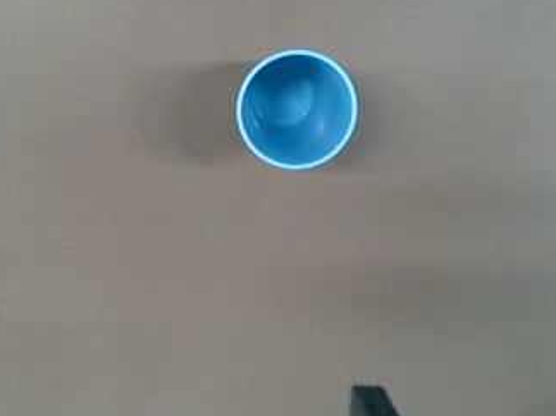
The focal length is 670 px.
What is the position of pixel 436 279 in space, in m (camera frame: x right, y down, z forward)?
(0.132, 0.059, 0.589)

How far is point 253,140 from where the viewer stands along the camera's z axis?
45.6 cm

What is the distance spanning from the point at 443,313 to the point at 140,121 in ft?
1.004

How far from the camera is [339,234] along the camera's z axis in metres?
0.572

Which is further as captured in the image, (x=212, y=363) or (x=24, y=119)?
(x=212, y=363)

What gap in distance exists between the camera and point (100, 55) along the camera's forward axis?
20.36 inches

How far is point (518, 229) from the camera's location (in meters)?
0.583

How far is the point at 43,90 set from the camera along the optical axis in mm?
520

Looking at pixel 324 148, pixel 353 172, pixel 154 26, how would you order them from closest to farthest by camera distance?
pixel 324 148 → pixel 154 26 → pixel 353 172

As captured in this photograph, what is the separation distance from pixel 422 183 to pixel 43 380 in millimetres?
371

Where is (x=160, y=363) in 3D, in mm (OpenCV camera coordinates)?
(-104, 136, 589)

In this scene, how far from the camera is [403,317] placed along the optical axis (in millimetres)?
595

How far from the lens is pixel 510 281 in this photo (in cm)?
59.5

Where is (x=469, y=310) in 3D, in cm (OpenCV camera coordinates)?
(16.1, 8.6, 59.9)

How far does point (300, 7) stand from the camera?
522 millimetres

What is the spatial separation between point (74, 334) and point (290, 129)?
0.258 meters

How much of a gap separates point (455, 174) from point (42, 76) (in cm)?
34.8

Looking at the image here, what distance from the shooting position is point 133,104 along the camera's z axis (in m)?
0.529

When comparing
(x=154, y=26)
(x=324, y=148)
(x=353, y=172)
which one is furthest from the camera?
(x=353, y=172)

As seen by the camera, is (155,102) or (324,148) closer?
(324,148)

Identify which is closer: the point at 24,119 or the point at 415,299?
the point at 24,119

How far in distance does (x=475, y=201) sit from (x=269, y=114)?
188 millimetres

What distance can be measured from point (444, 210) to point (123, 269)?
10.82 inches
